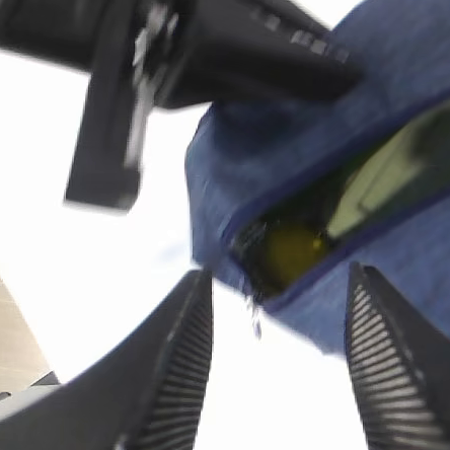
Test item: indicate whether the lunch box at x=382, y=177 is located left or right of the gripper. Right.
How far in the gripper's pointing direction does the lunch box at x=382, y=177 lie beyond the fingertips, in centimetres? 7.0 cm.
